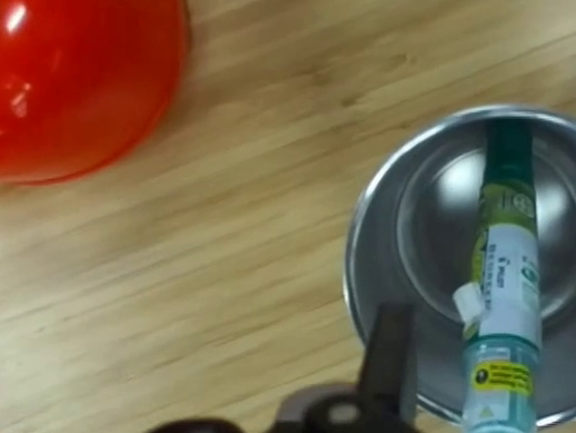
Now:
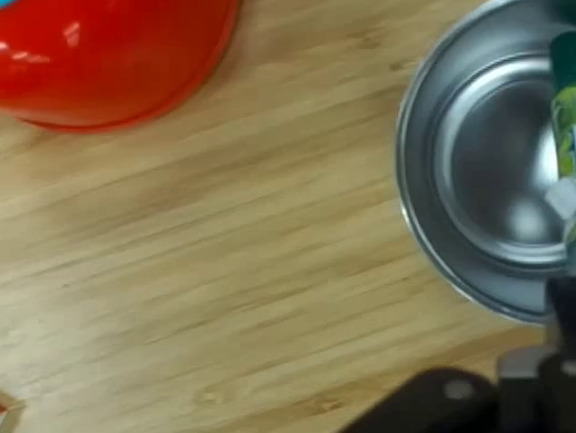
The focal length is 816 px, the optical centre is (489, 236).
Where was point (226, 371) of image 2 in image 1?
[201, 404]
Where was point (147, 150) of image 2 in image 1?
[109, 195]
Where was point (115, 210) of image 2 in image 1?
[82, 255]
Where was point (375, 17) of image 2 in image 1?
[325, 53]
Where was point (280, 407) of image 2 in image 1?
out of view
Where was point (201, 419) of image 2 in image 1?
out of view
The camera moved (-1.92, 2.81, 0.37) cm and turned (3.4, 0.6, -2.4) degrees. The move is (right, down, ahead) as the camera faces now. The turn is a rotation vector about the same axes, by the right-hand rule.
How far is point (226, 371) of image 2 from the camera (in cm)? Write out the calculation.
Same point in image 1: (201, 404)
Lens distortion: small
Corrected for the turn = (201, 404) rotated by (-3.4, -0.6, 2.4) degrees = (179, 443)
Shift in y = 443 - 371 = 72 px
Pixels from centre = 443 - 236 = 207 px
Depth = (focal length × move down - pixels from centre × move ahead) / shift = (816 × 2.81 - 207 × 0.37) / 72 = (2292.96 - 76.59) / 72 = 2216.37 / 72 = 30.8 cm
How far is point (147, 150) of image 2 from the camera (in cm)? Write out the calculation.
Same point in image 1: (109, 195)
Lens distortion: small
Corrected for the turn = (109, 195) rotated by (-3.4, -0.6, 2.4) degrees = (100, 227)
Shift in y = 227 - 150 = 77 px
Pixels from centre = 227 - 236 = -9 px
Depth = (focal length × move down - pixels from centre × move ahead) / shift = (816 × 2.81 - (-9) × 0.37) / 77 = (2292.96 - (-3.33)) / 77 = 2296.29 / 77 = 29.8 cm
